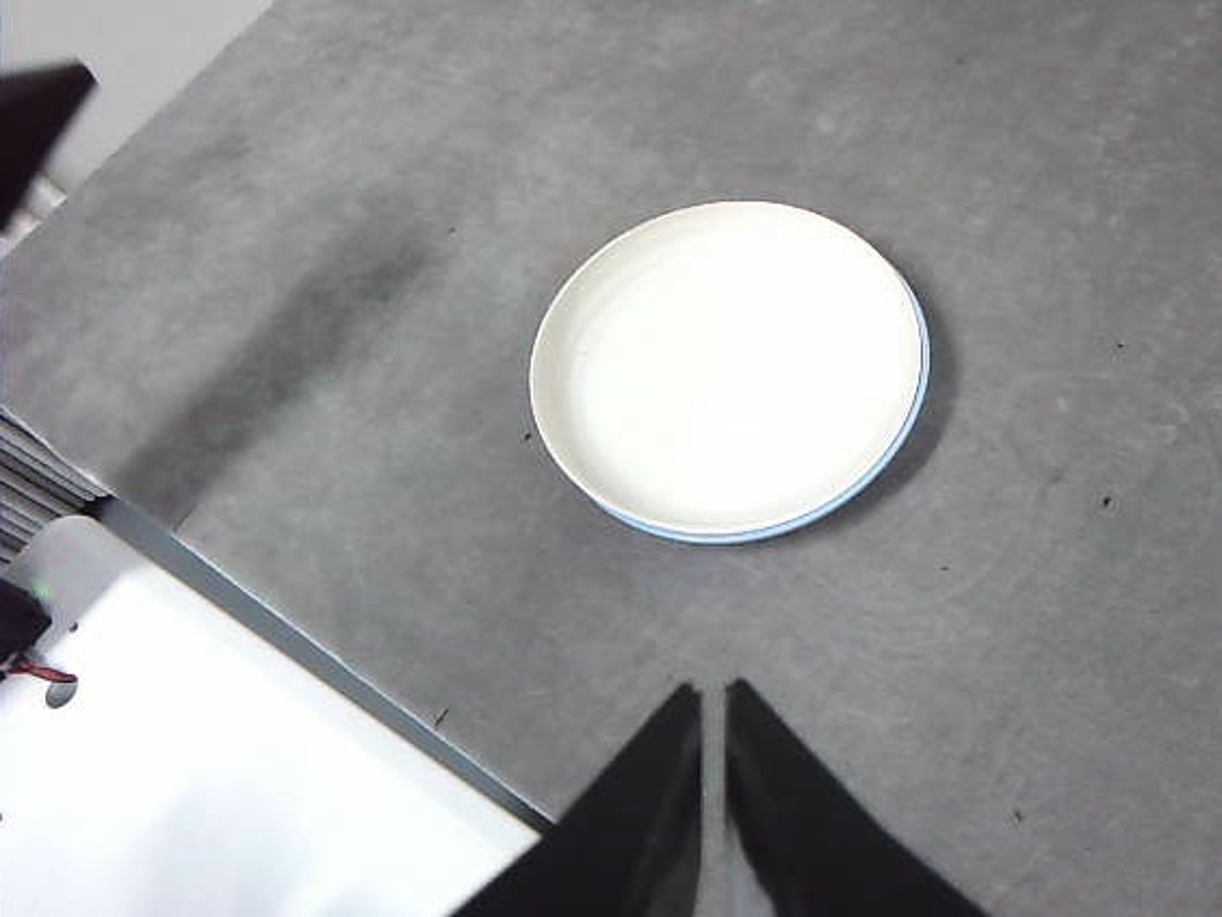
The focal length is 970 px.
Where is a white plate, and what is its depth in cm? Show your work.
Location: (733, 363)
Endpoints: (529, 372), (928, 372)
Size in pixels = 928 − 529 = 399 px
Real size ≈ 21.0 cm
Distance = focal length × real size ÷ size in pixels = 970 × 21.0 ÷ 399 = 51.1 cm
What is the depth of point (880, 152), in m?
0.573
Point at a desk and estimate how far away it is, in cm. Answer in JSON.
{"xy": [1125, 616], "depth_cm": 41.9}
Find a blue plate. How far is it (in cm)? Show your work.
Location: (911, 406)
Endpoints: (597, 503), (860, 239)
Size in pixels = √((860 − 597)² + (503 − 239)²) = 373 px
Real size ≈ 19.7 cm
Distance = focal length × real size ÷ size in pixels = 970 × 19.7 ÷ 373 = 51.2 cm
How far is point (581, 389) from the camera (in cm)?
53.2
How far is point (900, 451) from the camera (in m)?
0.480
